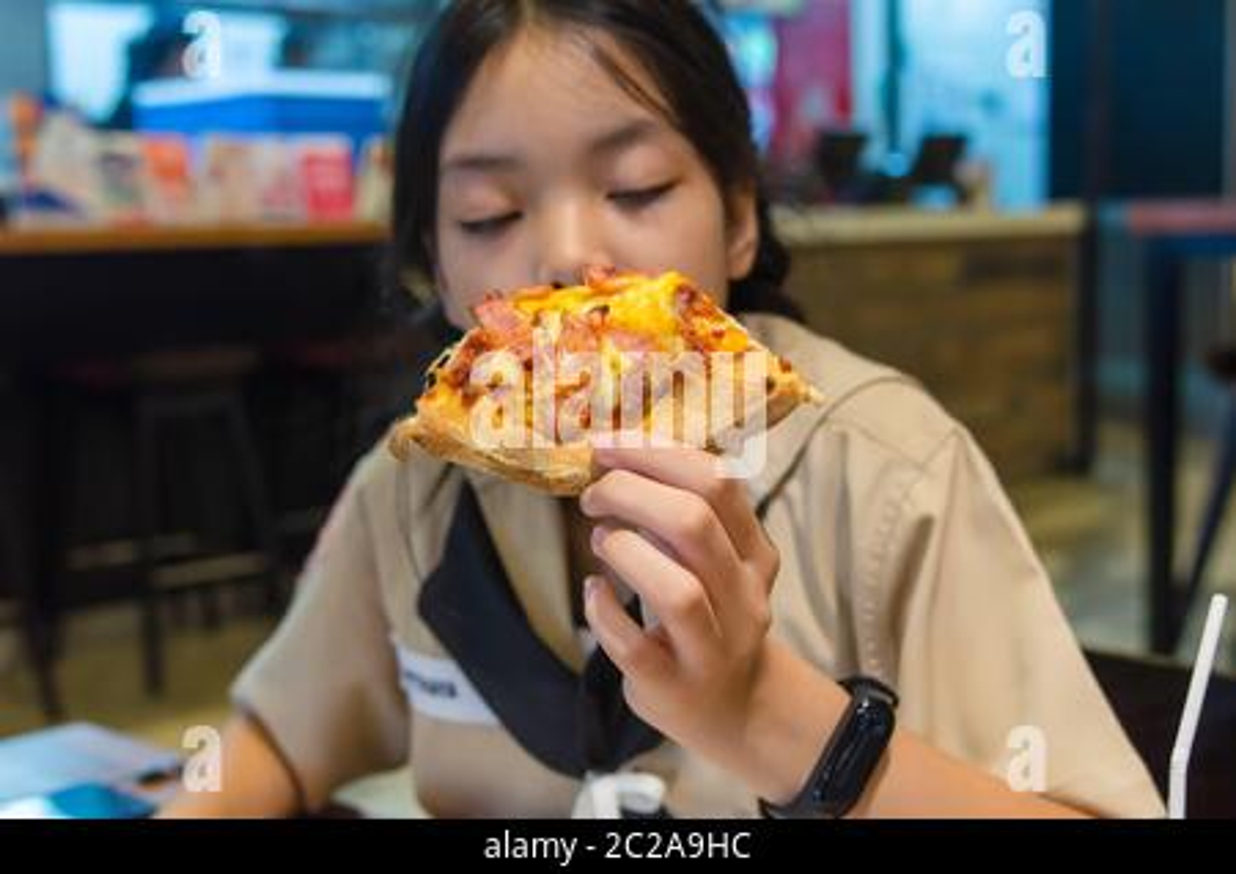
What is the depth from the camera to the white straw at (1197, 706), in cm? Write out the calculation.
Opposite edges: (1217, 593), (1171, 818)
Real size across the line of sight ≈ 8.7 cm
Size in pixels = sqrt((1217 - 1171)^2 + (818 - 593)^2) = 230 px
Focal length ≈ 1520 px
Depth = focal length * real size / size in pixels = 1520 * 8.7 / 230 = 57.5 cm
